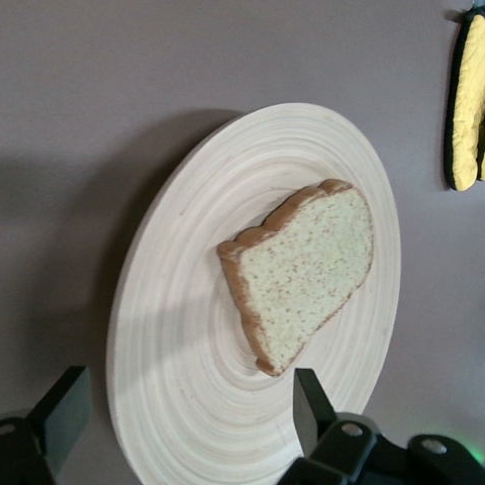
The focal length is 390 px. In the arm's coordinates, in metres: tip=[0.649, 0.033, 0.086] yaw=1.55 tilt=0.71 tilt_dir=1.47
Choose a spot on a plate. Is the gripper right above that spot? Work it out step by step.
Plate: at (199, 418)
Where the gripper would land: (130, 356)
Offset right in the picture ≈ 0.059 m
Offset up in the picture ≈ -0.069 m
Picture right, in the arm's axes = (cos(yaw), sin(yaw)) = (cos(1.55), sin(1.55)) = (0.021, 1.000)
Picture up, in the arm's axes = (-sin(yaw), cos(yaw)) = (-1.000, 0.021)
Move = offset right · picture right + offset up · picture up = 0.059 · (0.021, 1.000) + (-0.069) · (-1.000, 0.021) = (0.070, 0.058) m
New position = tip + move = (0.649, 0.033) + (0.070, 0.058) = (0.719, 0.091) m
Length of the move = √(0.070² + 0.058²) = 0.091 m
Lined up (within 0.02 m)? 0.091 ≥ 0.02, so no
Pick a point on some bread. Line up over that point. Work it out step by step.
Bread: at (294, 268)
Where the gripper would land: (130, 356)
Offset right in the picture ≈ 0.140 m
Offset up in the picture ≈ 0.027 m
Picture right, in the arm's axes = (cos(yaw), sin(yaw)) = (cos(1.55), sin(1.55)) = (0.021, 1.000)
Picture up, in the arm's axes = (-sin(yaw), cos(yaw)) = (-1.000, 0.021)
Move = offset right · picture right + offset up · picture up = 0.140 · (0.021, 1.000) + 0.027 · (-1.000, 0.021) = (-0.024, 0.141) m
New position = tip + move = (0.649, 0.033) + (-0.024, 0.141) = (0.625, 0.174) m
Length of the move = √((-0.024)² + 0.141²) = 0.143 m
Lined up before moving (within 0.02 m)? 0.143 ≥ 0.02, so no
